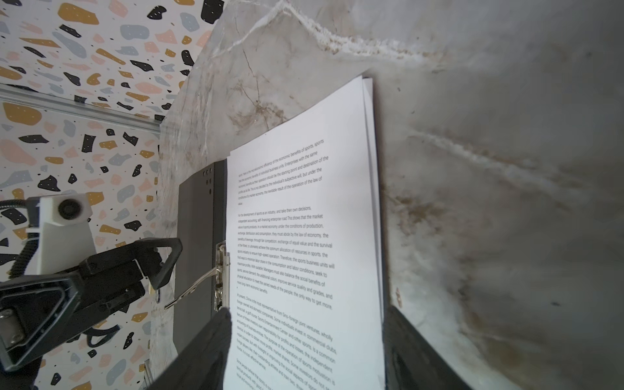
### Compute the depth of the spot at (251, 70) in camera coordinates.
(A) 16.3 cm
(B) 26.3 cm
(B)

### Work out how far the spot at (92, 144) is from the camera's viewpoint.
(A) 66.8 cm
(B) 39.7 cm
(A)

### What's the distance from my viewpoint to the spot at (184, 18)?
(A) 71.2 cm
(B) 12.9 cm
(C) 40.2 cm
(D) 22.8 cm
(C)

### How much further from the lens than the spot at (364, 208) is the spot at (98, 186)?
(A) 176.8 cm
(B) 53.2 cm
(C) 97.0 cm
(B)

### Where along the depth axis is the spot at (365, 12), counting from the camera?
(A) 14.5 cm
(B) 21.9 cm
(A)

### In this picture, how far from the camera is the spot at (365, 122)?
(A) 7.2 cm
(B) 13.9 cm
(B)

### need distance the spot at (364, 208) to the spot at (365, 122)
(A) 5.1 cm
(B) 2.3 cm
(A)

